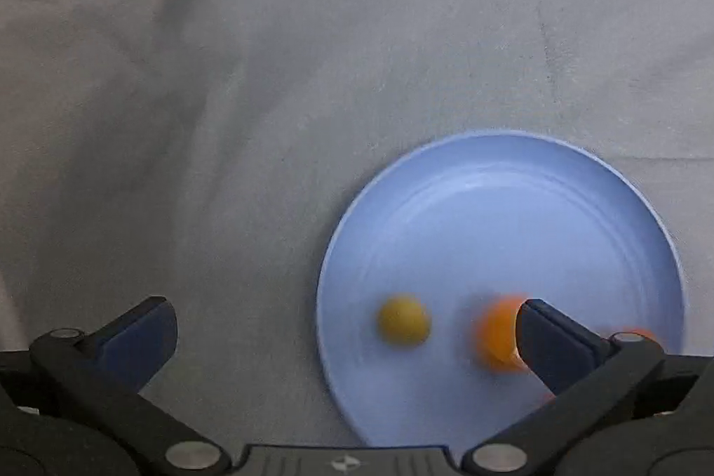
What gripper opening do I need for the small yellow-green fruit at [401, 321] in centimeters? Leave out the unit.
2.6

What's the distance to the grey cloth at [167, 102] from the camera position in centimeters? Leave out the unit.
27.9

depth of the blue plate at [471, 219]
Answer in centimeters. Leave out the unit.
28.1

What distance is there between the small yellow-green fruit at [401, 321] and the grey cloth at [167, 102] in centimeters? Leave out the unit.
17.2

